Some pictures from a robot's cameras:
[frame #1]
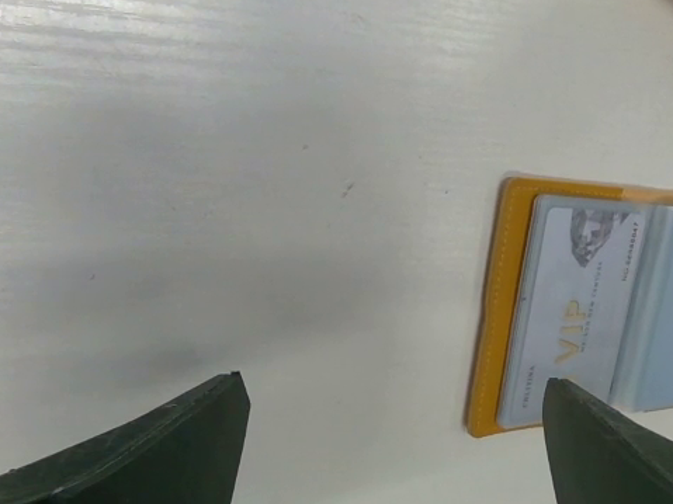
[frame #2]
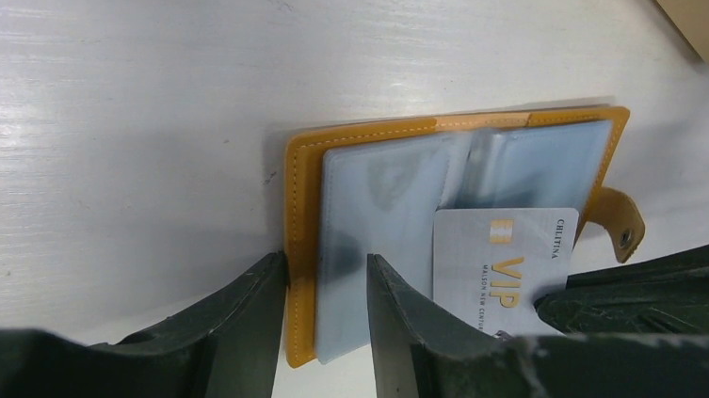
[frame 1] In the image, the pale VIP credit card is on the right.
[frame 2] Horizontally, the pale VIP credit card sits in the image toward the right.
